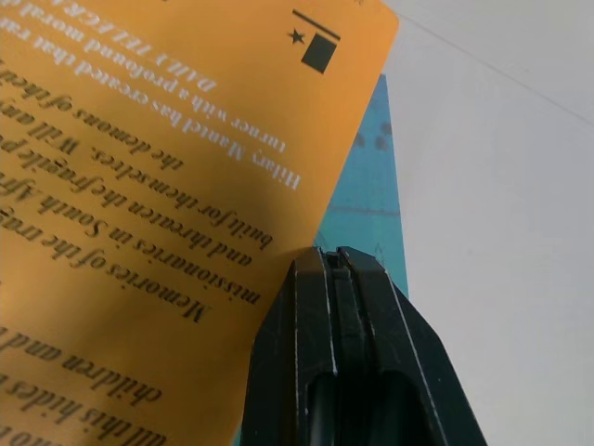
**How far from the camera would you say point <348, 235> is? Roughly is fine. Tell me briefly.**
Roughly 13 centimeters from the viewpoint.

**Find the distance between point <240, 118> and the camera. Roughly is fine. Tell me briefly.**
Estimated at 10 centimeters.

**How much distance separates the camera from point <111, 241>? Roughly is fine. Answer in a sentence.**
It's about 8 centimeters away.

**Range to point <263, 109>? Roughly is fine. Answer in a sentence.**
The camera is 11 centimeters from point <263, 109>.

